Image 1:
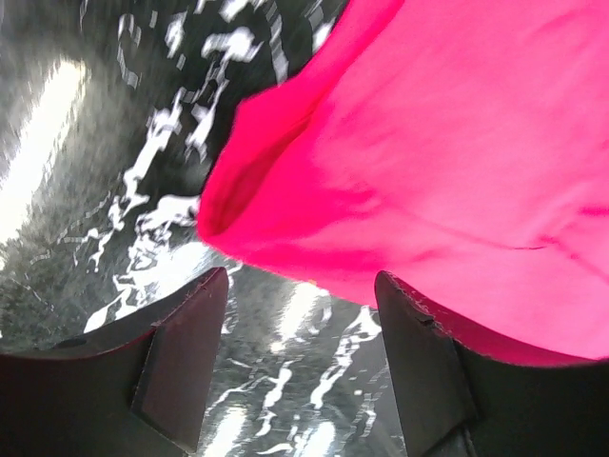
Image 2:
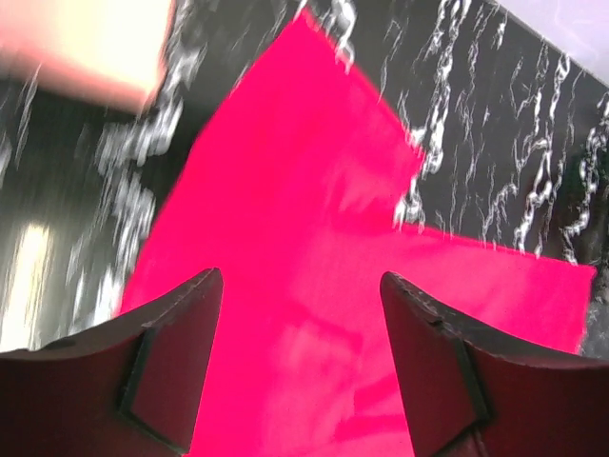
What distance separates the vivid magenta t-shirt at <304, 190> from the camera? 34.7 cm
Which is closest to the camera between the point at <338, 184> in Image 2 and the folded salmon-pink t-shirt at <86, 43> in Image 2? the folded salmon-pink t-shirt at <86, 43> in Image 2
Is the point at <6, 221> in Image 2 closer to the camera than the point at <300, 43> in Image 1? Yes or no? no
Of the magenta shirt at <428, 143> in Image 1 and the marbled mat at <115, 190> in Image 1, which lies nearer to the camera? the marbled mat
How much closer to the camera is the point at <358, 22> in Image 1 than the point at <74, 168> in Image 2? 9.4 cm
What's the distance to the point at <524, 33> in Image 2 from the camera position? 46.8 cm
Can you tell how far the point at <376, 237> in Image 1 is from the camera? 21.0 cm
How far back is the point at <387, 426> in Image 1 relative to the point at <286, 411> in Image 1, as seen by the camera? 4.4 cm
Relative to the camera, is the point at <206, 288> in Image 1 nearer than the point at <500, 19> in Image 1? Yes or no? yes
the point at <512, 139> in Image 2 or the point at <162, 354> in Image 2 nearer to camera the point at <162, 354> in Image 2
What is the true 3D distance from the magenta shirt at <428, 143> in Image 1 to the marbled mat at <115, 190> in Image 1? 16.1 cm
